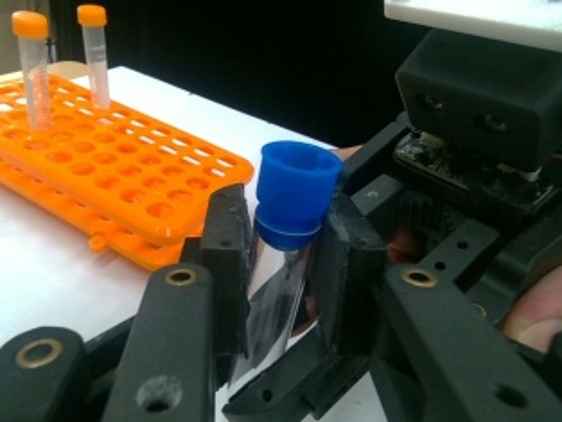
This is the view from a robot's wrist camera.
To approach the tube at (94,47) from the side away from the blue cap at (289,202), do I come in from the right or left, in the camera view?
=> Left.
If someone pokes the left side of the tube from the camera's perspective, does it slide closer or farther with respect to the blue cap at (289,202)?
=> Closer.
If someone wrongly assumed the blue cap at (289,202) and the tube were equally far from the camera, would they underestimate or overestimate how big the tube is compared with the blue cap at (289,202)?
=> Underestimate.
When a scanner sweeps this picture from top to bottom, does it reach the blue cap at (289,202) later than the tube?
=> Yes.
